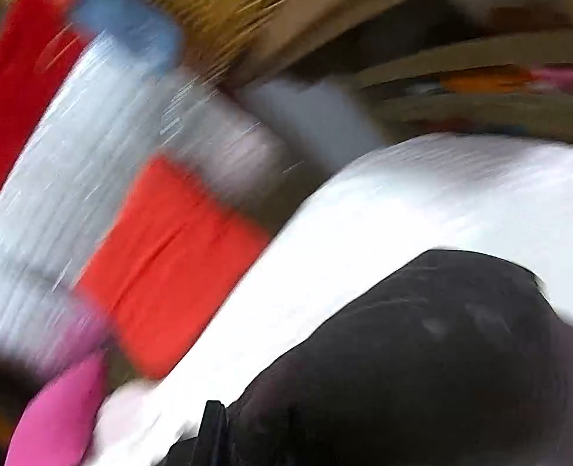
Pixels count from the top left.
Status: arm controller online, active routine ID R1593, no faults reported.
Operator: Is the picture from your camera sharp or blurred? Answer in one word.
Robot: Blurred
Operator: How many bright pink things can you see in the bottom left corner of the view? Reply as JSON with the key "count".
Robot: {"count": 1}
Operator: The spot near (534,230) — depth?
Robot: It's roughly 22.2 cm from the lens.
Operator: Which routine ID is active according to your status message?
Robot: Routine R1593
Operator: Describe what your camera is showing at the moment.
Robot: The view is tilted and badly blurred. A large dark shape fills the lower right in front of a broad white surface, with a red, squarish item and something bright pink on the left. Along the top are brownish, shelf-like shapes with a few small colourful things.
